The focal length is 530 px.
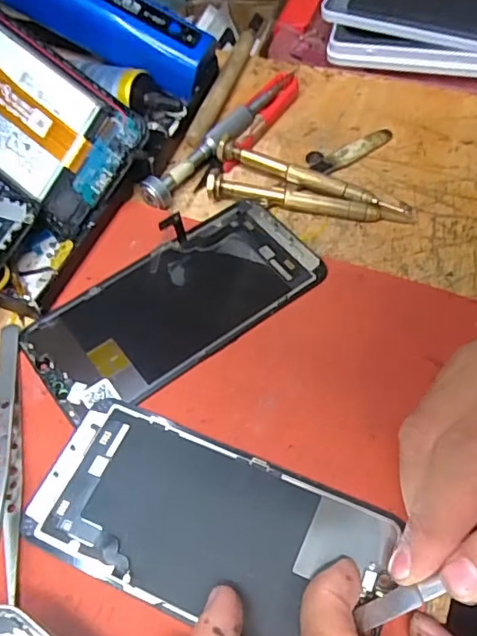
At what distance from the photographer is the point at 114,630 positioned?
179 millimetres

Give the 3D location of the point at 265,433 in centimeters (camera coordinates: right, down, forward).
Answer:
(1.1, 5.0, 22.2)

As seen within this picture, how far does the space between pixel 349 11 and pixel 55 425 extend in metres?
0.355

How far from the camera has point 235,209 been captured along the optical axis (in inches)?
11.54

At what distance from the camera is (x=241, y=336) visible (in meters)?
0.249

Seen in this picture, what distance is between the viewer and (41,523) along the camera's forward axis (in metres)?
0.201

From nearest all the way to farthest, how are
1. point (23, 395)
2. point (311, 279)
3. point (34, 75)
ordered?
1. point (23, 395)
2. point (311, 279)
3. point (34, 75)

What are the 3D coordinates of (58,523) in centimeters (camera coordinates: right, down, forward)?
(-7.1, 8.1, 20.1)

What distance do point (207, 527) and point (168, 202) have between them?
175 millimetres

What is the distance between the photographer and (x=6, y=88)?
29.3cm

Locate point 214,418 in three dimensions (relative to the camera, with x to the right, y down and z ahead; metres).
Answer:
(-0.010, 0.044, 0.227)

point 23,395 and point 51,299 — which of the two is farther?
point 51,299

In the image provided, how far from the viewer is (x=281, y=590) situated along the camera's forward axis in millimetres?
184

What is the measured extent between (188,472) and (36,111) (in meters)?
0.199

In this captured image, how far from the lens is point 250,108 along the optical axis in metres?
0.326

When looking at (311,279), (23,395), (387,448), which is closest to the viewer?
(387,448)

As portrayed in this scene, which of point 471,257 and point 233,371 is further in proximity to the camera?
point 471,257

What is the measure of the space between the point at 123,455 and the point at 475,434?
0.445ft

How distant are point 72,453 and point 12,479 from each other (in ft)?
0.085

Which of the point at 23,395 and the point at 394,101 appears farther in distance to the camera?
the point at 394,101

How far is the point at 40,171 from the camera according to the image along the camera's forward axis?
287 mm

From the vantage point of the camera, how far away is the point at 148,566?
0.629 feet

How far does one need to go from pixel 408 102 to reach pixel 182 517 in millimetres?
281
